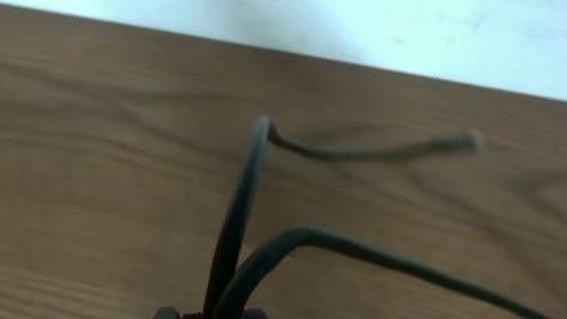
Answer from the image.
I'd like to know which is nearer the camera: the spot at pixel (381, 47) or the spot at pixel (303, 276). Answer: The spot at pixel (303, 276).
How long would a straight line from the spot at pixel (84, 150) to the spot at pixel (381, 47) be? Answer: 30.2cm.
For this image, determine the depth of the spot at pixel (44, 162). Answer: 44.9cm.
Give me the range from the camera to the spot at pixel (308, 308). Answer: 42.3cm.
What depth does the camera see the spot at pixel (314, 170) at? Answer: 47.7cm.
Please report the distance between the lens and the spot at pixel (24, 232). Answer: 41.9cm.
